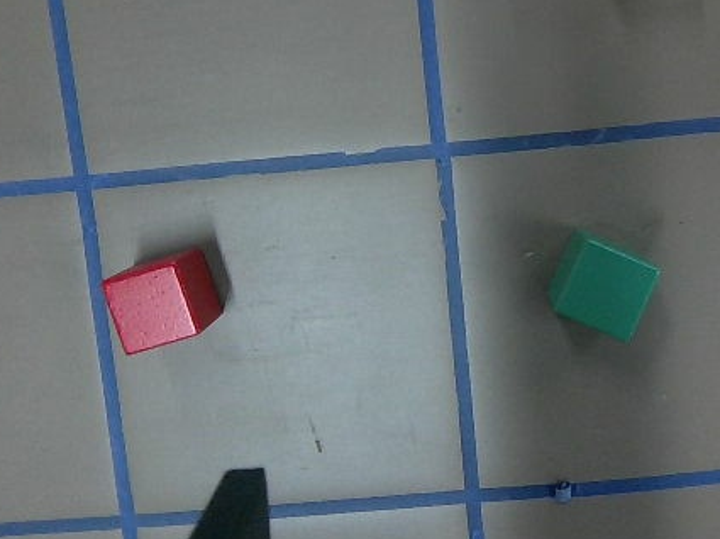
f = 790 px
Operator: A sideways reach starts at the green block seen at (602, 285) and ends at the red block seen at (161, 302). Which image direction is that, right or left?
Robot: Left.
Operator: After rotating this photo by 360 degrees, is the green block seen at (602, 285) to the right or left of the red block seen at (161, 302)?
Robot: Right.
